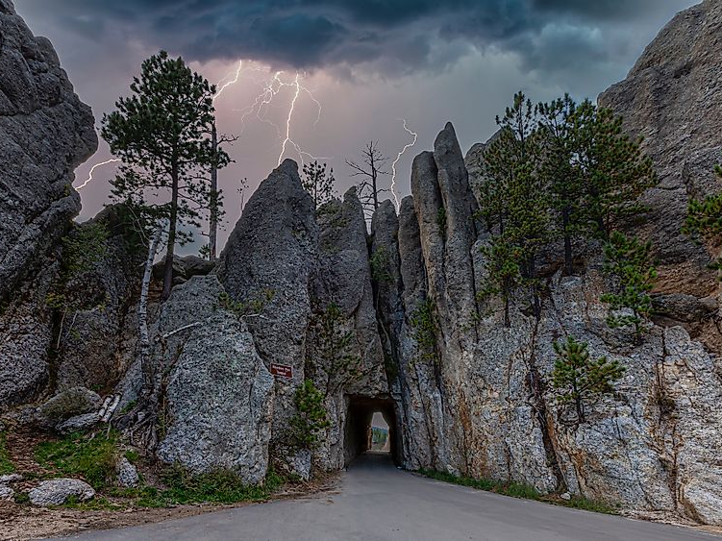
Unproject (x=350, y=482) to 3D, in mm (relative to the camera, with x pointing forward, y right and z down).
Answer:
(14728, -407, 7874)

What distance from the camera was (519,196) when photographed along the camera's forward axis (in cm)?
1685

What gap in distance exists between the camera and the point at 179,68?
17648 millimetres

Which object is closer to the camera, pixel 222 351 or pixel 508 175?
pixel 222 351

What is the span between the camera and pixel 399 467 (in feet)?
73.1

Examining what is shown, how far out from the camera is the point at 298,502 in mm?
10238

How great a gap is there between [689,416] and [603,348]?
305 cm

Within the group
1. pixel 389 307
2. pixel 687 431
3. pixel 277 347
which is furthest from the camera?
pixel 389 307

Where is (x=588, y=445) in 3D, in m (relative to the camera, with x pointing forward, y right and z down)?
(12.01, 6.72, 5.18)

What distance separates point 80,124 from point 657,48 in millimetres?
27020

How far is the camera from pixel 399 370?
21568 mm

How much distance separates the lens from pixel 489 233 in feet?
63.2

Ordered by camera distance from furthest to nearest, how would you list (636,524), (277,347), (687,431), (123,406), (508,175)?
(508,175)
(277,347)
(123,406)
(687,431)
(636,524)

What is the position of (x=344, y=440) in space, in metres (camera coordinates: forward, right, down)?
(22.15, -0.93, 9.49)

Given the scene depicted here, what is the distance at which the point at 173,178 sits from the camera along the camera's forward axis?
1788 cm

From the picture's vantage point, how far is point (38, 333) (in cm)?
1409

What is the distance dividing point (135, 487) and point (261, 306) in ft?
22.3

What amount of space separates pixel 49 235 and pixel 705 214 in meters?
22.1

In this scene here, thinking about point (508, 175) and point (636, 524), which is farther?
point (508, 175)

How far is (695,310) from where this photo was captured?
1302cm

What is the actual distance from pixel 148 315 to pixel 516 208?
17547 millimetres

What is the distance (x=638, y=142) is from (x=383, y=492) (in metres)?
15.0

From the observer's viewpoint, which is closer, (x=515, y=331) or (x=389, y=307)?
(x=515, y=331)
